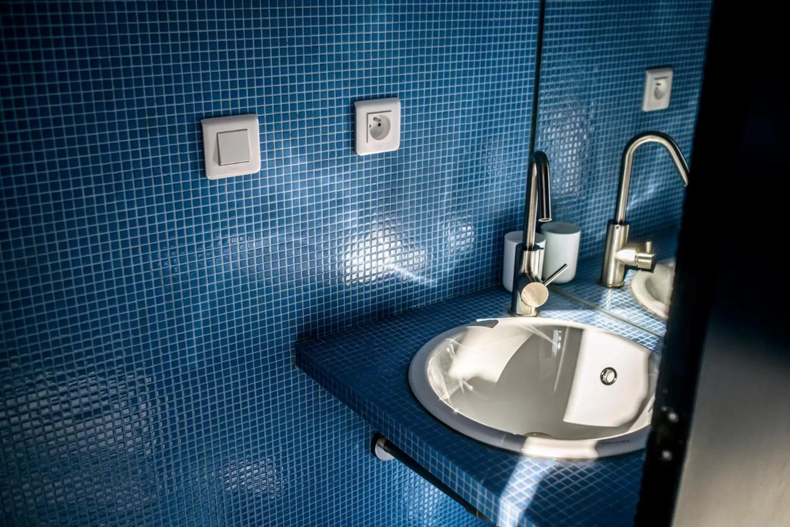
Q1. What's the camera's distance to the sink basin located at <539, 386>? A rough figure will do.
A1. 1.7 metres

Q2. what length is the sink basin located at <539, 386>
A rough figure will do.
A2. 0.4 metres

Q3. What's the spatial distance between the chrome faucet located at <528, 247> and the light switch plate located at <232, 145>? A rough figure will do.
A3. 0.5 metres

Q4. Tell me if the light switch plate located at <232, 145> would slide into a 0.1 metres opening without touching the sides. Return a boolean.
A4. true

